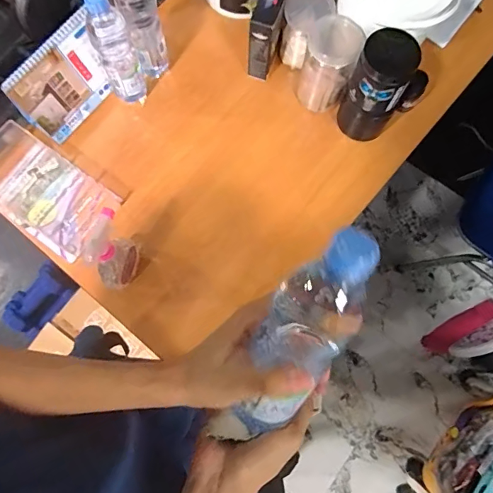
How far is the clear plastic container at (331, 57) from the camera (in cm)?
85.3
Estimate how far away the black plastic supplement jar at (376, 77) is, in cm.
81.7
